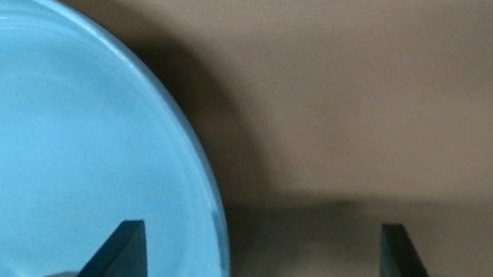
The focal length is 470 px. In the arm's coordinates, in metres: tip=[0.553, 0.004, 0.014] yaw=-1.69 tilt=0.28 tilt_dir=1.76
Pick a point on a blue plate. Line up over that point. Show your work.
Blue plate: at (28, 163)
Where the gripper would land: (283, 212)
Gap right in the picture ≈ -0.114 m
Gap up in the picture ≈ 0.012 m
Picture right, in the arm's axes = (cos(yaw), sin(yaw)) = (cos(-1.69), sin(-1.69)) = (-0.119, -0.993)
Picture up, in the arm's axes = (-sin(yaw), cos(yaw)) = (0.993, -0.119)
Move = gap right × picture right + gap up × picture up = -0.114 × (-0.119, -0.993) + 0.012 × (0.993, -0.119) = (0.025, 0.112) m
Target = tip + move = (0.553, 0.004) + (0.025, 0.112) = (0.578, 0.116) m
Length of the move = √(0.025² + 0.112²) = 0.115 m
Lined up before moving (within 0.02 m)? 0.115 ≥ 0.02, so no
